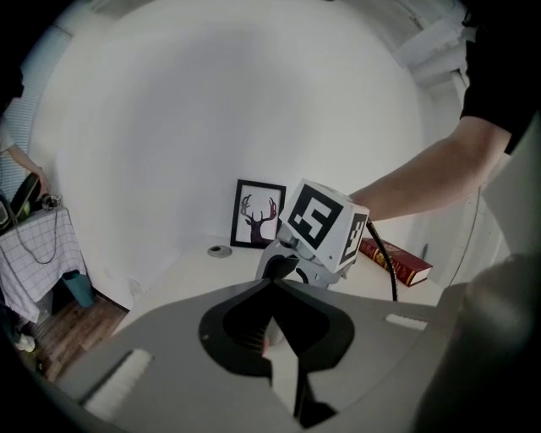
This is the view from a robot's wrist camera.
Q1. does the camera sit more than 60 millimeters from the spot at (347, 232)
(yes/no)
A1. yes

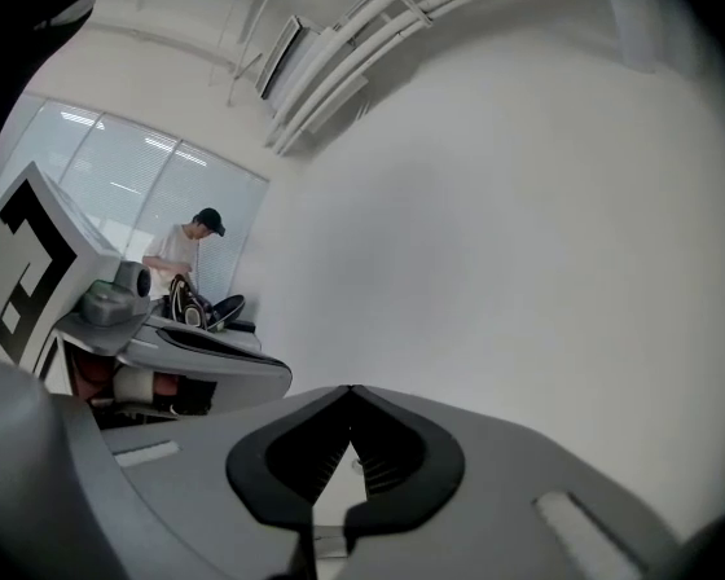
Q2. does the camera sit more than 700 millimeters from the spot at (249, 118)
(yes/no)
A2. yes

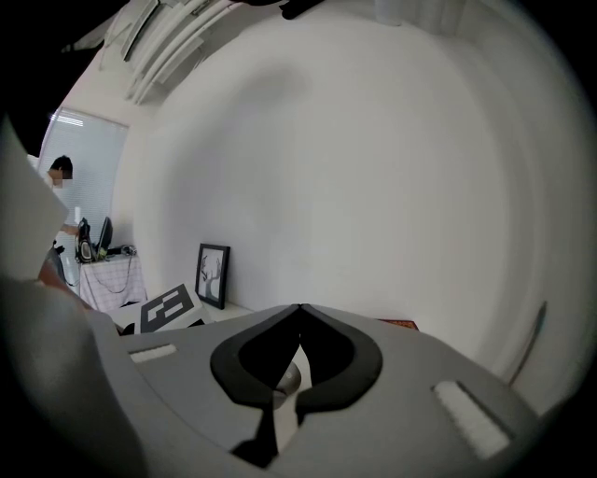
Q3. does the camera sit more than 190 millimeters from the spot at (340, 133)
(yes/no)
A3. yes

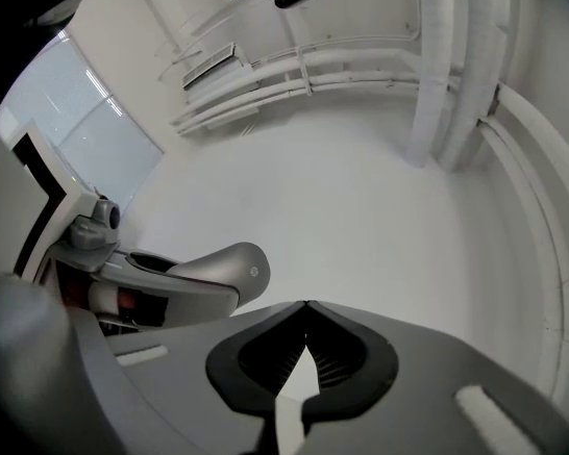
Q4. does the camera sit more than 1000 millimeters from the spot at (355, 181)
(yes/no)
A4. no

